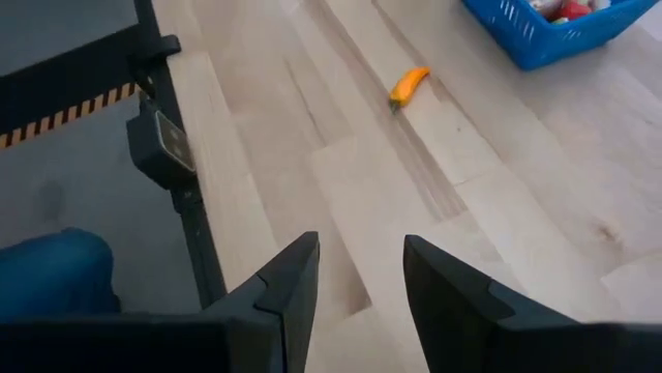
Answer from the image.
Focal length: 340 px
**Question:** Fingertips to the orange pepper, what's the distance?
**Answer:** around 8 in

**Question:** What is the remaining forward travel for the fingers to reach the blue basket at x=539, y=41?
**Answer:** around 8 in

**Question:** Lateral shift needed to align the end effector with the blue basket?
**Answer:** right 6 in

